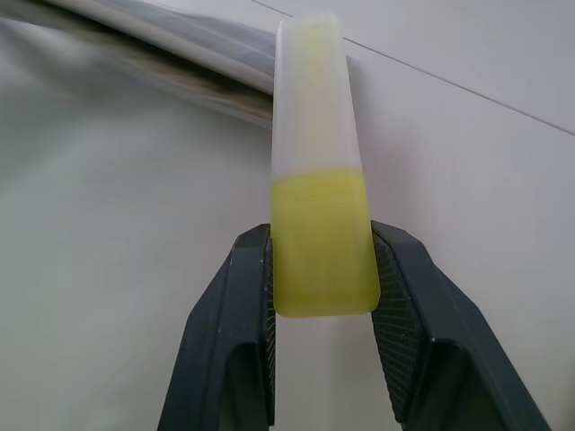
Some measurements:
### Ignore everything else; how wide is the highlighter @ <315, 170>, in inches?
My estimate is 1.0 inches.

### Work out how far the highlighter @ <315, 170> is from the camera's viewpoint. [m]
It's roughly 0.095 metres from the lens.

